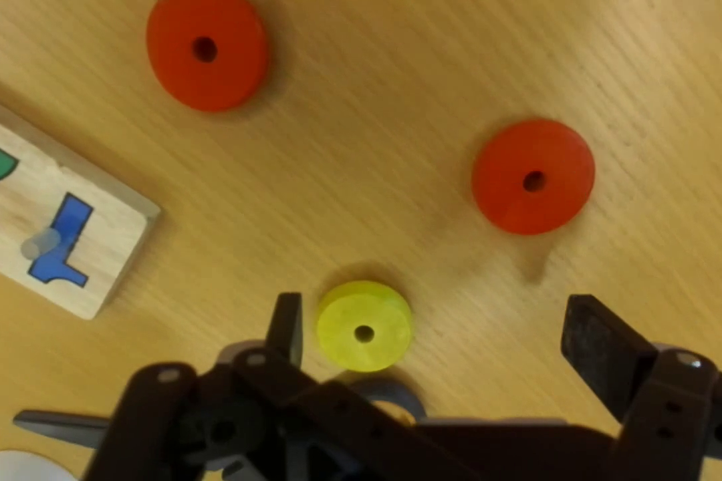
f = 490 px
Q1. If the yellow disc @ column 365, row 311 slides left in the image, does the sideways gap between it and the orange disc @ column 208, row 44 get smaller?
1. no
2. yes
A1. 2. yes

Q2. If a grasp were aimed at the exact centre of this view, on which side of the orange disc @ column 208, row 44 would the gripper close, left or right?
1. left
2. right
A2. 2. right

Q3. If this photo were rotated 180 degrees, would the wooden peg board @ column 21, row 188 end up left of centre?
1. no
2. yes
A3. 1. no

